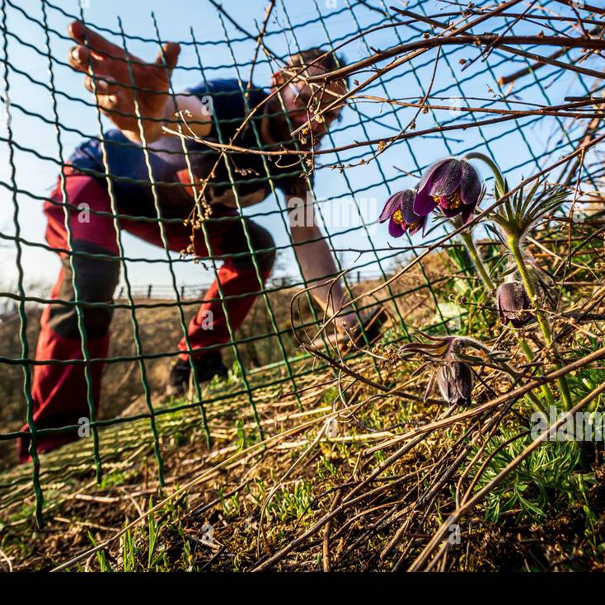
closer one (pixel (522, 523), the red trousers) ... pixel (522, 523)
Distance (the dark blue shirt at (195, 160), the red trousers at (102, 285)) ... 0.4 m
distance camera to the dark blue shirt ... 1.5 m
